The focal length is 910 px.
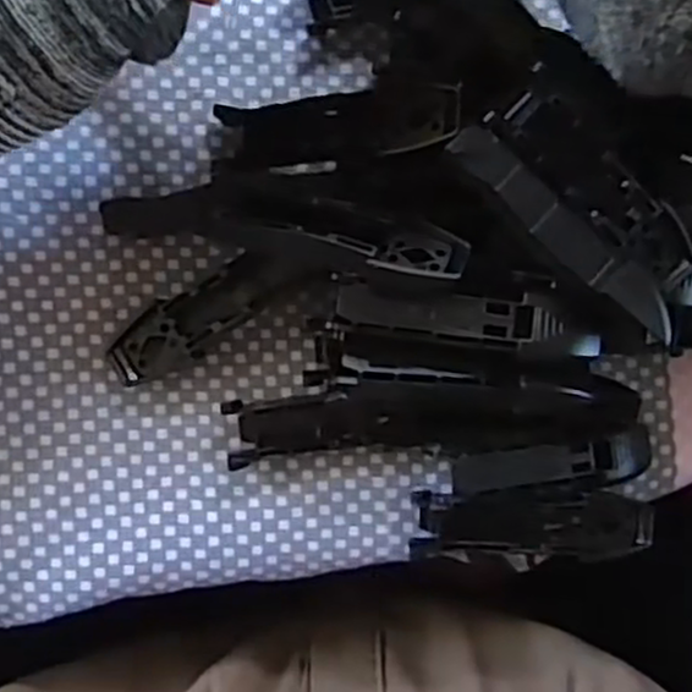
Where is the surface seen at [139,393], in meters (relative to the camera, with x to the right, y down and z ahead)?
(-0.057, 0.013, 0.257)

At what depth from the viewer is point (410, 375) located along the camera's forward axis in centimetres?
22.8

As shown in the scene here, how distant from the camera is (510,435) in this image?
241 millimetres

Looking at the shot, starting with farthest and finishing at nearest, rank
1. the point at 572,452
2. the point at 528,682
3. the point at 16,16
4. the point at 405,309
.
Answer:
the point at 528,682 → the point at 572,452 → the point at 405,309 → the point at 16,16

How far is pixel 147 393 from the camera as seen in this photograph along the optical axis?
257 mm

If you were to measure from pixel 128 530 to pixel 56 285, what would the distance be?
70 millimetres

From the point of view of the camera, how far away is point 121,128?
250mm

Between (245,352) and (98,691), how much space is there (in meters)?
0.13

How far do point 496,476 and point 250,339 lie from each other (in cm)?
7.8

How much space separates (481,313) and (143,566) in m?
0.12

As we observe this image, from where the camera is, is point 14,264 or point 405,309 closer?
point 405,309

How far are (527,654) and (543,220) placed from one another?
16.0 centimetres

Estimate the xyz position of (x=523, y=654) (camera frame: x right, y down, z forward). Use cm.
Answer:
(5.8, 10.1, 29.9)

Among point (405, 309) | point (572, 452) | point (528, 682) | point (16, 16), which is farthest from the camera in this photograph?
point (528, 682)

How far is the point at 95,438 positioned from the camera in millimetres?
256

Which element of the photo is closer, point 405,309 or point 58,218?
point 405,309

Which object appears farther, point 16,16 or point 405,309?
point 405,309

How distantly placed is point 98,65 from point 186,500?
0.13 metres

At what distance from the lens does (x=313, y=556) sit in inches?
10.31

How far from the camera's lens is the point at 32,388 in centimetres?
25.5

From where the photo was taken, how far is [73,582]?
25.7 centimetres

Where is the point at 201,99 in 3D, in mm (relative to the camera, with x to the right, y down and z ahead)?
(-40, -69, 253)

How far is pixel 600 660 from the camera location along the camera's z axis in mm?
290
